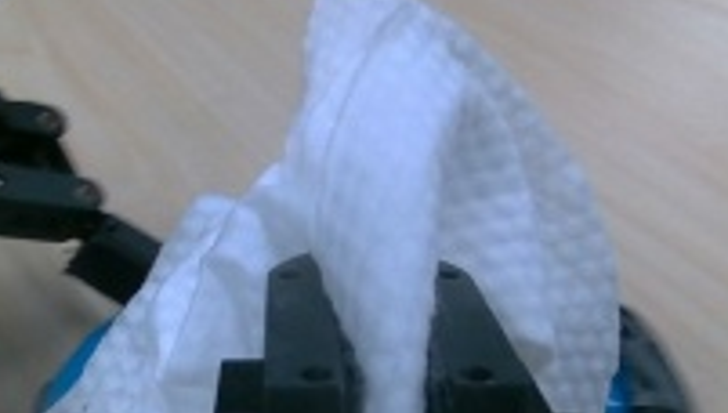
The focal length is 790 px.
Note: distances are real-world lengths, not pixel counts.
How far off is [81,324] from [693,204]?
19.3cm

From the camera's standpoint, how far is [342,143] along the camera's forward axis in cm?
8.9

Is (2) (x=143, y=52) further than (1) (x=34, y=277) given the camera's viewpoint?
Yes

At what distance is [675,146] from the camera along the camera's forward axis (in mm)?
278

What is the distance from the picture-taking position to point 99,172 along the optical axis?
269 millimetres

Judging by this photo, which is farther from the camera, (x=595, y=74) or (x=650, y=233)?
(x=595, y=74)

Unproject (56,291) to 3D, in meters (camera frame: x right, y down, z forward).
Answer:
(-0.094, 0.026, 0.232)

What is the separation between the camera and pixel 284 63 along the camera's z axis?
31.2cm

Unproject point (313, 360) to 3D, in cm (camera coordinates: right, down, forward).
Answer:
(-0.4, 1.3, 6.6)

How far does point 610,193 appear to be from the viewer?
262 millimetres

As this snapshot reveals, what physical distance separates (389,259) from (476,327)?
10mm

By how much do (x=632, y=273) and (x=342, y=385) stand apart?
192 mm

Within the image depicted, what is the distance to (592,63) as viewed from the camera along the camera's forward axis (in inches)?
12.26

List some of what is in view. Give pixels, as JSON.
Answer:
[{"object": "crumpled white textured wet wipe", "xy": [432, 219]}]

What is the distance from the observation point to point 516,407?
66 millimetres

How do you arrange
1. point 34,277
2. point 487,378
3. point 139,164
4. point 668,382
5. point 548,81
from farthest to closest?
point 548,81, point 139,164, point 34,277, point 668,382, point 487,378

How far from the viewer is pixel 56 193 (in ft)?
0.623

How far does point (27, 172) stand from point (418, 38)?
125 millimetres
